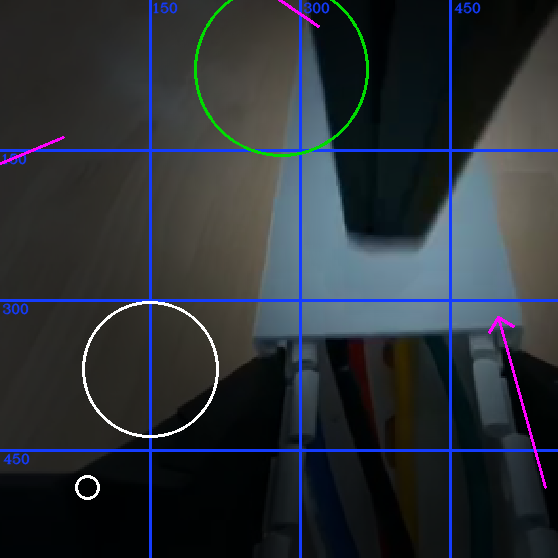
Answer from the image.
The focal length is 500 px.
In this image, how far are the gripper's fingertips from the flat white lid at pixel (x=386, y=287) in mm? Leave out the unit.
21
